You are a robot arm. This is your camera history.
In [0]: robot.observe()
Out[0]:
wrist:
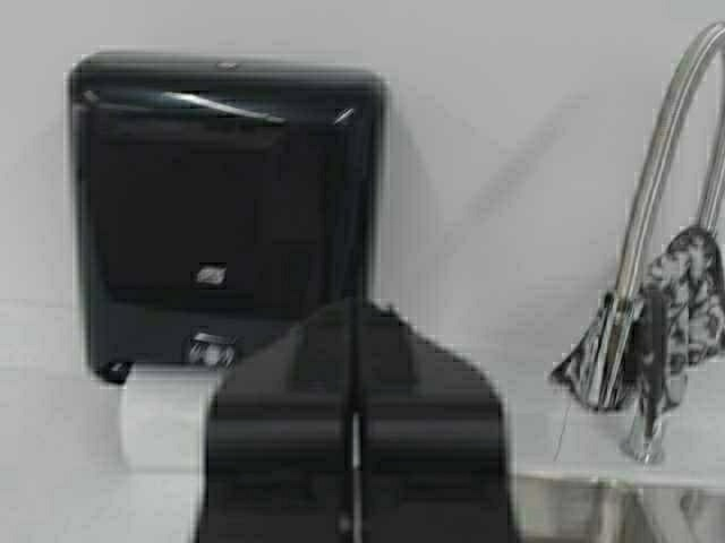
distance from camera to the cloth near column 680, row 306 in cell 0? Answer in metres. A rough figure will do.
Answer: Approx. 0.75 meters
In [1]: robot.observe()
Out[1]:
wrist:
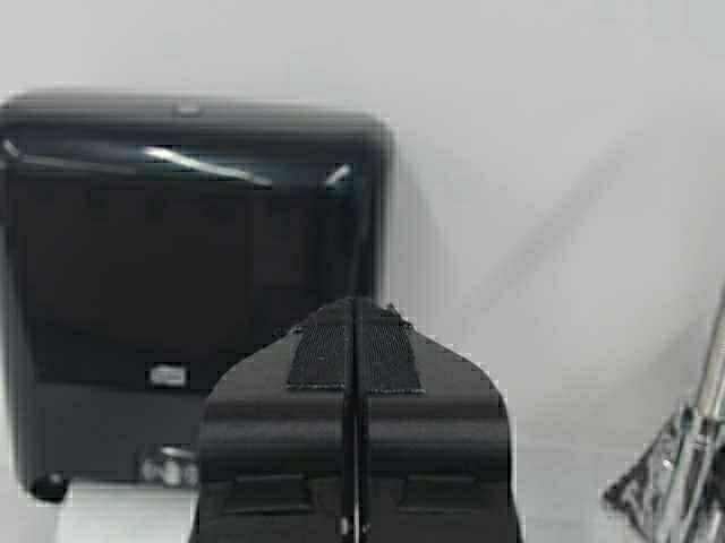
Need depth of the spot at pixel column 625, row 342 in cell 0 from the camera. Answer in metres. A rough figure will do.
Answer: Approx. 0.68 meters
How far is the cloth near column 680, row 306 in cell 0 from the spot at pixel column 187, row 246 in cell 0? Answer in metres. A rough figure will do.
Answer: Approx. 0.49 meters
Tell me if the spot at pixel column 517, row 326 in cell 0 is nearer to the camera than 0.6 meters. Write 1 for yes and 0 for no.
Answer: 0
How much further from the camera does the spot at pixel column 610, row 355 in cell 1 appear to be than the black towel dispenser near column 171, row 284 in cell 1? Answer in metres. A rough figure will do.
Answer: Approx. 0.21 meters
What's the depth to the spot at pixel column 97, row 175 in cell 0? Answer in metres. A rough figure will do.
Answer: Approx. 0.71 meters
